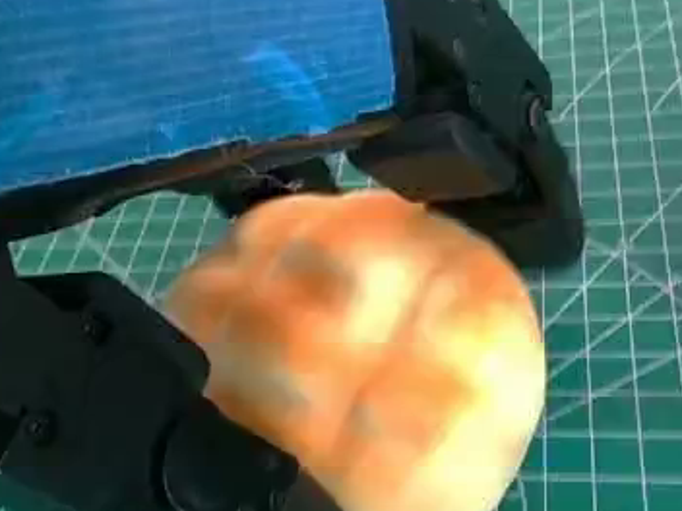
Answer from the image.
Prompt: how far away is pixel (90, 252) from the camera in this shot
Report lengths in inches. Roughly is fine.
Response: 9 in

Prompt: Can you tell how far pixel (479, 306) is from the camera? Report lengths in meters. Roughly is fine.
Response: 0.13 m

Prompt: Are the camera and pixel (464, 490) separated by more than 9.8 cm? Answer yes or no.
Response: yes

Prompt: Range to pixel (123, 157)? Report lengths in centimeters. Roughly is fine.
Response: 6 cm

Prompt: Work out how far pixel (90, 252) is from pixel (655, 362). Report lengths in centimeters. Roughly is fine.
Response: 16 cm

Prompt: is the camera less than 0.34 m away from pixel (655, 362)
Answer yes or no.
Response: yes

